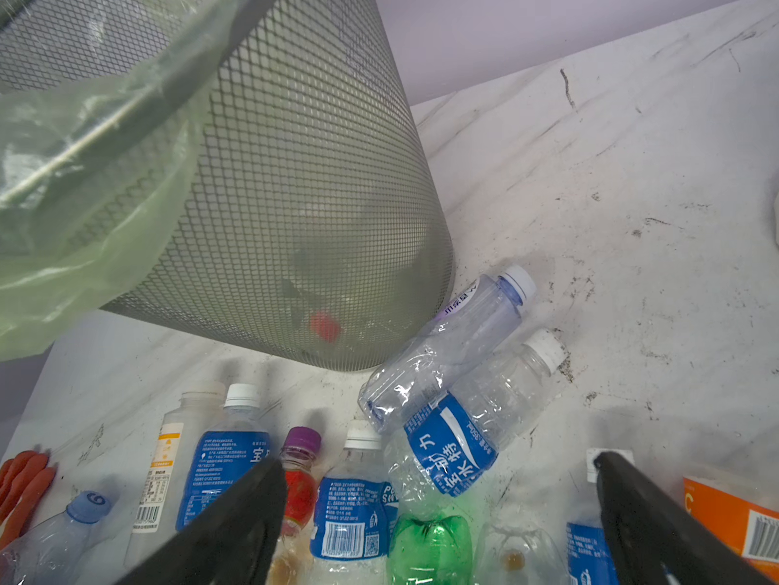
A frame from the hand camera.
Relative to the green bottle at (430, 549), is the white-capped bottle at (478, 320) up or down in the image?
Answer:
up
From the gripper, is the white-capped bottle at (478, 320) toward the left or right edge of the image?
Answer:
right
